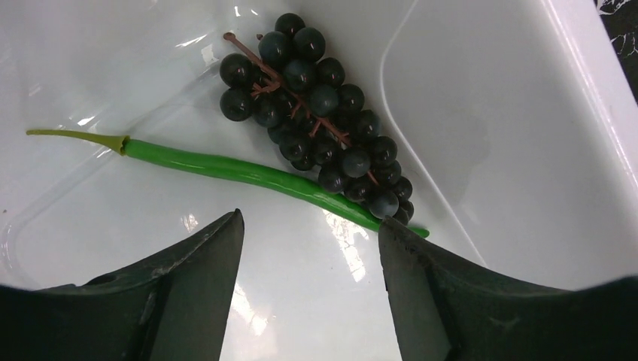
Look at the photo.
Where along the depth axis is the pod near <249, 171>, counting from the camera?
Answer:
Estimated at 7.9 inches.
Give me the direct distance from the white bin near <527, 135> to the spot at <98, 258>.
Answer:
Close to 9.4 inches.
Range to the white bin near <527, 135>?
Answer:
I'd say 4.7 inches.
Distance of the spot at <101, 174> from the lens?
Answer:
7.7 inches from the camera.
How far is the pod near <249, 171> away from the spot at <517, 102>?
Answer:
Around 5.6 inches, point to point.
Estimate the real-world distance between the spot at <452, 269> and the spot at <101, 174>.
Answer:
Best guess: 7.9 inches.
